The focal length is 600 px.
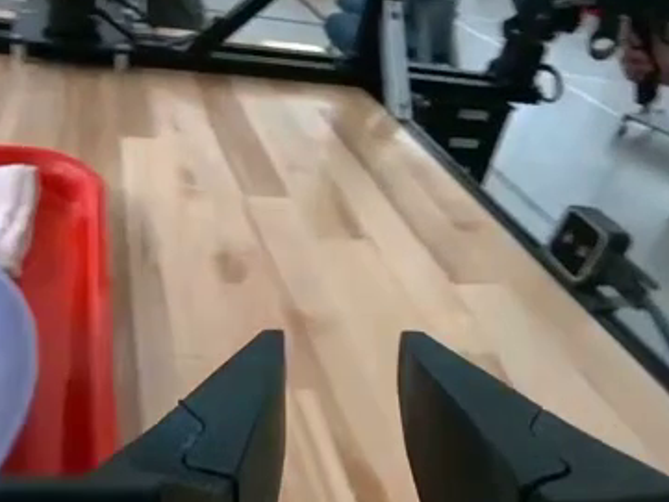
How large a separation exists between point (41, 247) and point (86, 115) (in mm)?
229

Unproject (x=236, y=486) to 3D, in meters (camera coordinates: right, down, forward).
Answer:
(-0.010, 0.024, 0.061)

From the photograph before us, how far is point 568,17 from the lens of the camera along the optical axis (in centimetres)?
82.3

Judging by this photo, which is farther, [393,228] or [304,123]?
[304,123]

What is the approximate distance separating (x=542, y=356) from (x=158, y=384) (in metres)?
0.242

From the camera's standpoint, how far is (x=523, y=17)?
85.8cm

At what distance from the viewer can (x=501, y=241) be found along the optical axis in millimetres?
525

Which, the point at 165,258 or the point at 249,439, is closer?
the point at 249,439

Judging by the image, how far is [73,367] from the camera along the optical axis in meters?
0.296

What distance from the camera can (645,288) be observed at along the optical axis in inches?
17.13

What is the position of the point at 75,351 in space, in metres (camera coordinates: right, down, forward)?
(-0.136, 0.052, 0.305)

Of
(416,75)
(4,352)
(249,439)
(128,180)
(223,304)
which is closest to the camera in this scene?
(249,439)

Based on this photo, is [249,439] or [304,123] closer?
[249,439]

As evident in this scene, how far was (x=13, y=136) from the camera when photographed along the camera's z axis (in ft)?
1.635

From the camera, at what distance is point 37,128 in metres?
0.519

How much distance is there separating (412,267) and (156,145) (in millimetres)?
260

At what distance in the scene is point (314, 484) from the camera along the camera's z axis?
277mm

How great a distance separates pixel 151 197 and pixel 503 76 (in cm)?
63.3

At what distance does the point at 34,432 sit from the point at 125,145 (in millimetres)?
323

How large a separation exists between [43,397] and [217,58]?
0.559m

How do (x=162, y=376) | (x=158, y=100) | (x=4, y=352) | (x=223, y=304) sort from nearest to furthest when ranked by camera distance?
1. (x=4, y=352)
2. (x=162, y=376)
3. (x=223, y=304)
4. (x=158, y=100)

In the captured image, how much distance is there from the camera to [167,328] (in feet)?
1.118

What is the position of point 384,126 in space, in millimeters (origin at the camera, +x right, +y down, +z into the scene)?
(57, -146, 714)
